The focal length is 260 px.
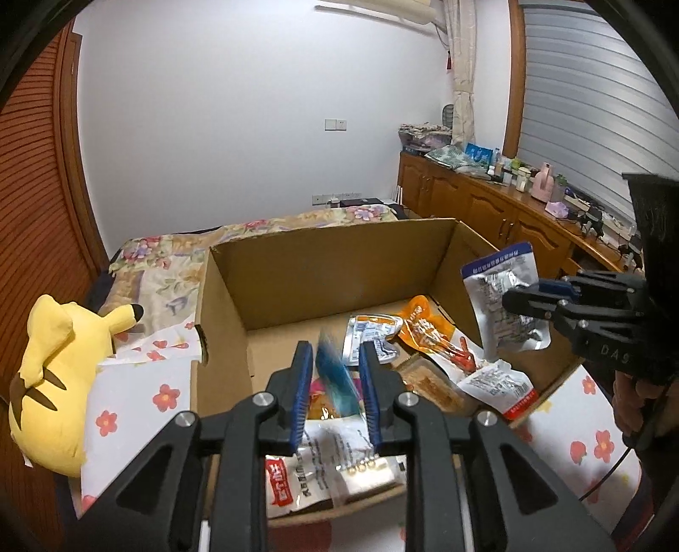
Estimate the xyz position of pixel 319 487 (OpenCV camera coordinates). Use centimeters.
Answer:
(-1.2, 14.4, 14.1)

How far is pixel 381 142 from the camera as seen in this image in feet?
6.163

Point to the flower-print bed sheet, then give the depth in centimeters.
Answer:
(140,395), 21.7 centimeters

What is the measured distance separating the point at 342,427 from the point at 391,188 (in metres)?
2.259

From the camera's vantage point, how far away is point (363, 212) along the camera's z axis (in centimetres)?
132.5

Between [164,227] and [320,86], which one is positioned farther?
[164,227]

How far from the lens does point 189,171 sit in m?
1.505

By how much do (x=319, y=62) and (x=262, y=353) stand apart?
193.0 cm

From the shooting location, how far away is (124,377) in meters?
0.229

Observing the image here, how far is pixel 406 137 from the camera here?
181.4 centimetres

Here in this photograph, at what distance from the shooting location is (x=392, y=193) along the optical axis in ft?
7.247

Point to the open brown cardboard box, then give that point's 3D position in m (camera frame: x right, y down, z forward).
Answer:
[340,272], at (0.004, -0.011, 0.305)

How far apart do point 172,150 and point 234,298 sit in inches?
68.69

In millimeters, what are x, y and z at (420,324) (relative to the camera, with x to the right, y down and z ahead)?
(104, 52, 309)

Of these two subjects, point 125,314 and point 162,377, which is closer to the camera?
point 162,377

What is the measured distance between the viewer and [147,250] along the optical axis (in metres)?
0.914

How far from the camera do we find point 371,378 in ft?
0.298

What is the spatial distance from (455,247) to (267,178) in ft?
5.729

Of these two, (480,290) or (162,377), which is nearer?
(480,290)
